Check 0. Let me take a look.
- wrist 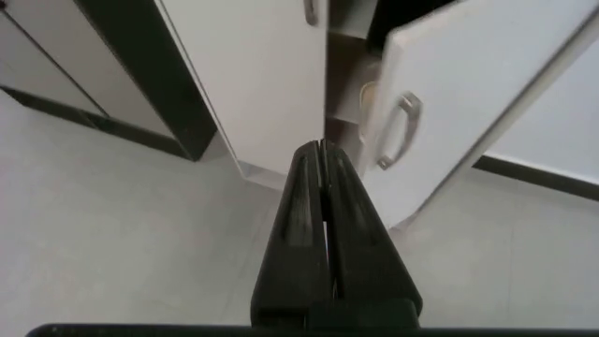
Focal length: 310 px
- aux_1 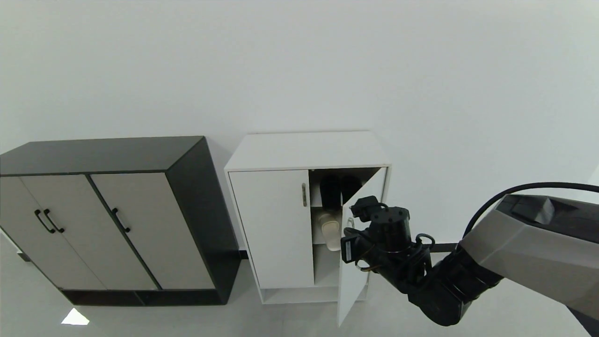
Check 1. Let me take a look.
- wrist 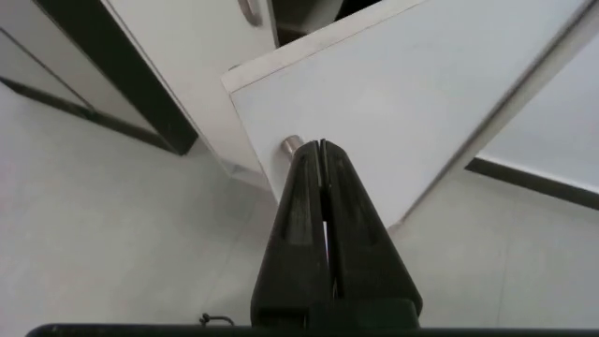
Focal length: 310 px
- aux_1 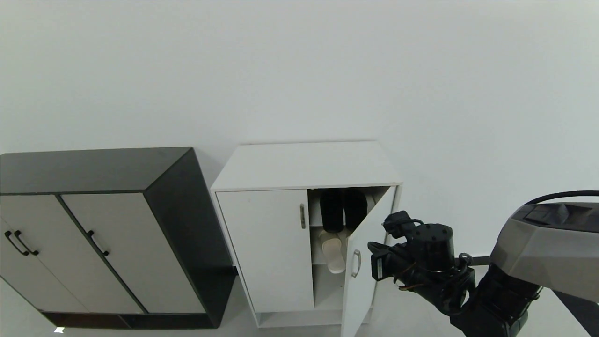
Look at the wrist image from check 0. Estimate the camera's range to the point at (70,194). Around 1104 millimetres.
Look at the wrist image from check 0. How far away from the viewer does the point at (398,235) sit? The point at (398,235) sits about 893 millimetres away.
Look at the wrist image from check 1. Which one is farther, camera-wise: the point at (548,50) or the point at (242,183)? The point at (242,183), I'd say.
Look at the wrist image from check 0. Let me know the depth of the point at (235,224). Estimated at 974 millimetres.
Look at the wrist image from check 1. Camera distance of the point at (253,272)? It's roughly 874 millimetres from the lens.
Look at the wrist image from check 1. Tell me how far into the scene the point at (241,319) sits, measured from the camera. The depth is 833 millimetres.
